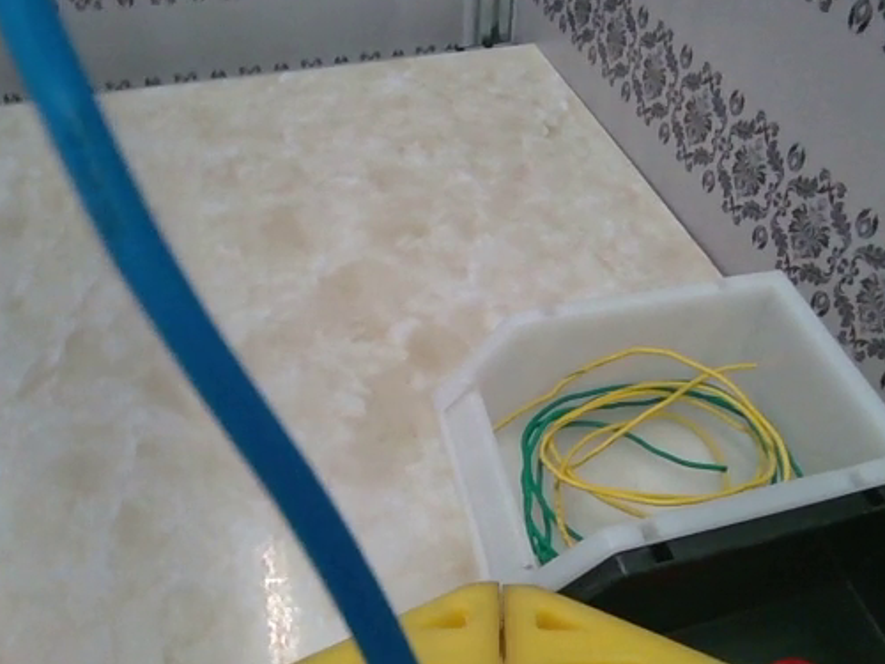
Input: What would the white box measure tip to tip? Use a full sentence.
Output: The longest measurement of the white box is around 0.184 meters.
